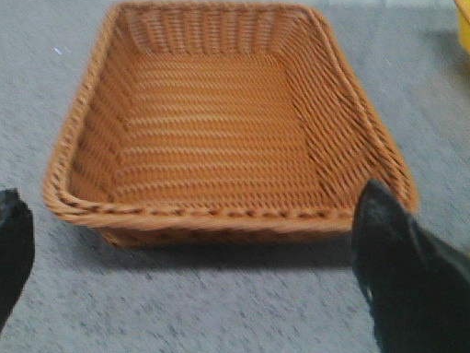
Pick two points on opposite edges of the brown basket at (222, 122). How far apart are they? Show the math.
True size ≈ 24.1 cm
Edge pixels: (63, 125), (377, 117)
Apparent size = √((377 - 63)² + (125 - 117)²) = 314 px
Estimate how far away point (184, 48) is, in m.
0.539
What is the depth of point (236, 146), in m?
0.409
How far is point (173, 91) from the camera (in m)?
0.474
